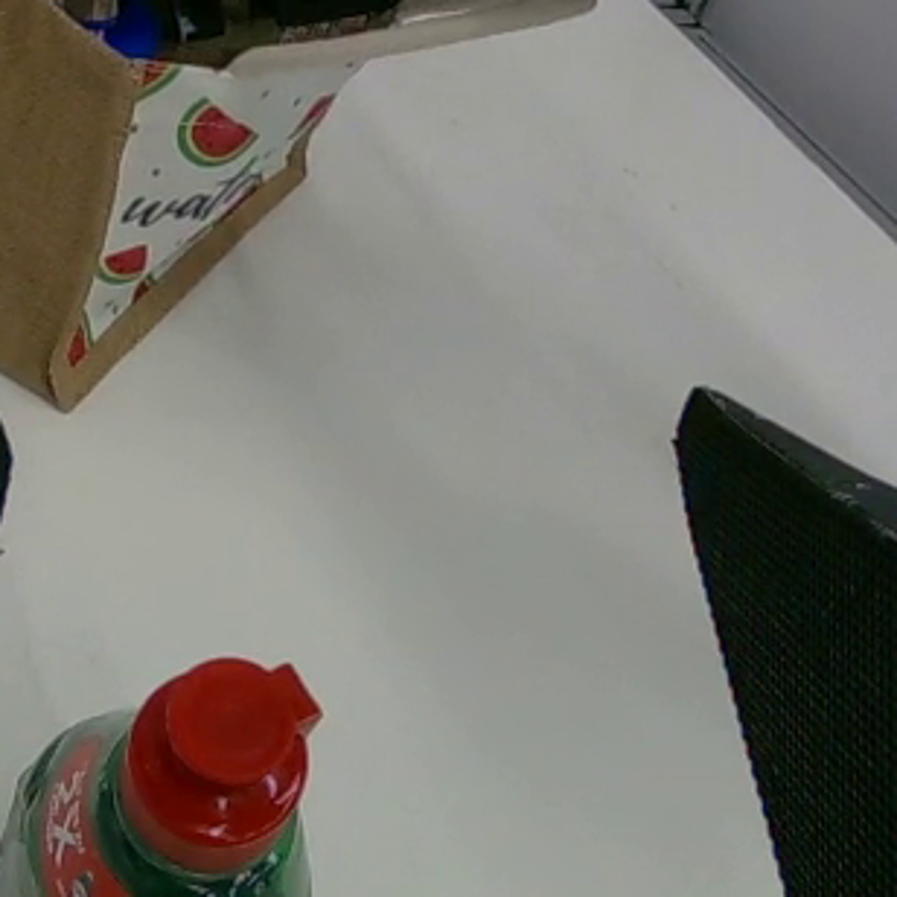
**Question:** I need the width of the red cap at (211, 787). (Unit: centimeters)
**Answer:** Around 2.9 centimeters.

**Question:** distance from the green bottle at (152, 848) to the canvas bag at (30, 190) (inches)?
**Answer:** Around 11.3 inches.

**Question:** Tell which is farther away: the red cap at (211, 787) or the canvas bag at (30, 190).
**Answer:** The canvas bag.

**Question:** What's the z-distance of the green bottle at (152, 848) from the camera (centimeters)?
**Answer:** Around 18.2 centimeters.

